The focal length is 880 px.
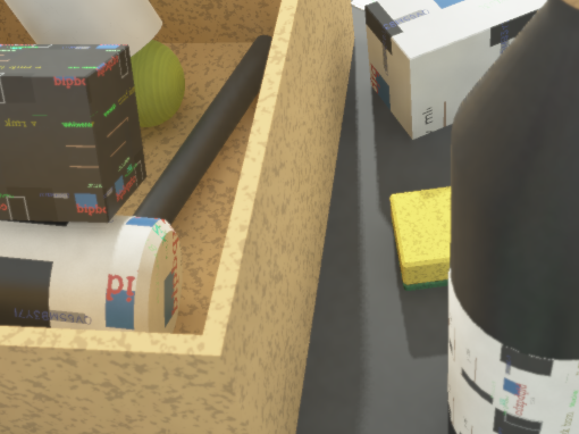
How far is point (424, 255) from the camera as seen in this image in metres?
0.534

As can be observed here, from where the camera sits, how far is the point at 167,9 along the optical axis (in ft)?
2.341

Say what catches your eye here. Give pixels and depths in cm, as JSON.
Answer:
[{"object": "box", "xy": [451, 34], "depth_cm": 59.0}]

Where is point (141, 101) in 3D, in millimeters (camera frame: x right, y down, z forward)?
(-105, -81, 634)

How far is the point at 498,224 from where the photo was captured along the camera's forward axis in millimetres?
293

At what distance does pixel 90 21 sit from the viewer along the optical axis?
58.5 centimetres

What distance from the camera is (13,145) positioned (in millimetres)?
483

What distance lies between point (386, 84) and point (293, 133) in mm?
190

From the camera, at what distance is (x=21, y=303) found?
0.491m

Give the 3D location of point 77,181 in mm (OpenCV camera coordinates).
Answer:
(-115, -19, 485)

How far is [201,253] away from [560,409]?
29.0cm

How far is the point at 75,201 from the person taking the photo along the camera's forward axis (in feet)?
1.609

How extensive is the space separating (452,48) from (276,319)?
0.248 meters

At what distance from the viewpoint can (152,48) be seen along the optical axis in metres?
0.640
